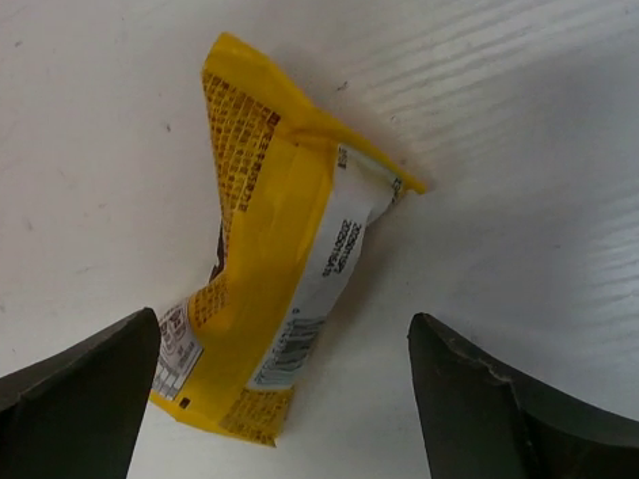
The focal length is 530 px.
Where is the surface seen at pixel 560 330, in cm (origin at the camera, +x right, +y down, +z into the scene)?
(6.7, 2.5, 14.7)

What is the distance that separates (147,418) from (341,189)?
14.0 centimetres

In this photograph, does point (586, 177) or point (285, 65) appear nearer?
point (586, 177)

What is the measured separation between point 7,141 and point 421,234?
16.3cm

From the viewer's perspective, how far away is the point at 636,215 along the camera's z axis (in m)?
0.134

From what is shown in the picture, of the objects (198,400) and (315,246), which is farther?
(198,400)

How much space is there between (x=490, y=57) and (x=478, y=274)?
0.058m

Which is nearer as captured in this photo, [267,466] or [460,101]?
[460,101]

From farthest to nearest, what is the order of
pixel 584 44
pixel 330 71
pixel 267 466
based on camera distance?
pixel 267 466
pixel 330 71
pixel 584 44

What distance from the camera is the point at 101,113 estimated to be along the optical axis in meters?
0.185

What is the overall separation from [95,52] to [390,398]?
0.151 meters

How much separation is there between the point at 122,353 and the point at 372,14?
107 mm

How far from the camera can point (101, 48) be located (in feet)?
0.585

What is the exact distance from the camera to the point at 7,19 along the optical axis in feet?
0.623

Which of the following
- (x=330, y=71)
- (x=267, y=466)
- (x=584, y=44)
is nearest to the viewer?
(x=584, y=44)

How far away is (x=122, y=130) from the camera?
183mm

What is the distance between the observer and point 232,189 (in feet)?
0.439

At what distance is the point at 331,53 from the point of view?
15.1 centimetres

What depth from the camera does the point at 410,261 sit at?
0.517 feet

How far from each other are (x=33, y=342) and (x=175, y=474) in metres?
0.086

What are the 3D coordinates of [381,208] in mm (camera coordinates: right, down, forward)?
(17, -8, 144)

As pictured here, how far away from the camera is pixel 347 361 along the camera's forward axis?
173 millimetres

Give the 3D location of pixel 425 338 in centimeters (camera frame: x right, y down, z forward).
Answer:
(2.6, 2.5, 13.3)
